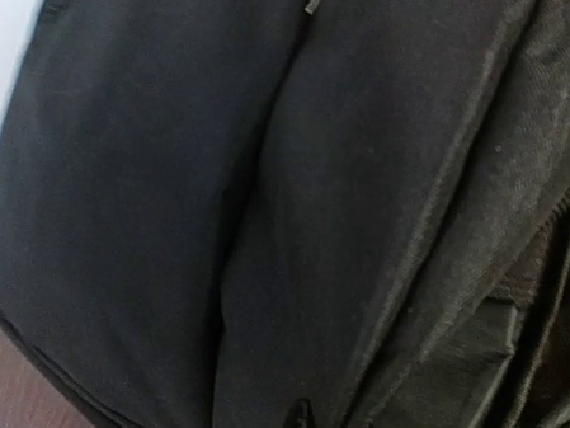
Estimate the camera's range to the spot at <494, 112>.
12.2 centimeters, roughly.
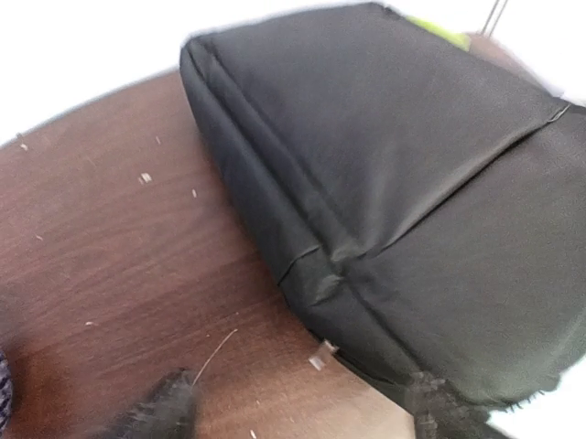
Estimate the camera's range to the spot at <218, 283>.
22.6 centimeters, roughly.
